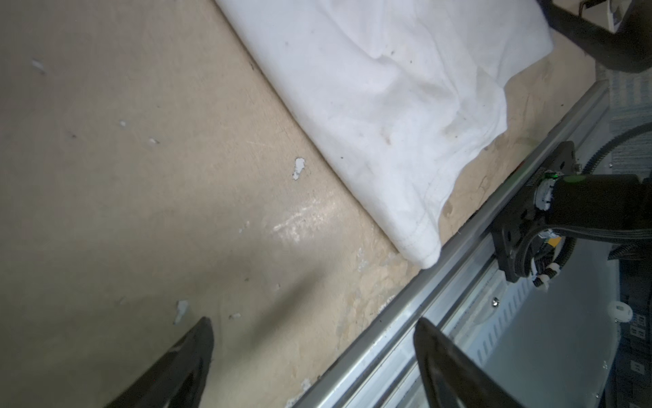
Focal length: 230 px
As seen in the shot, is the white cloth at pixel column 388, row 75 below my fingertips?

no

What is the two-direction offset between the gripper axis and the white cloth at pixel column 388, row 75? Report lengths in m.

right: 0.04, then up: 0.09

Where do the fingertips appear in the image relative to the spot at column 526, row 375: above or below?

above

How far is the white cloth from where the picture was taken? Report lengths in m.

0.13

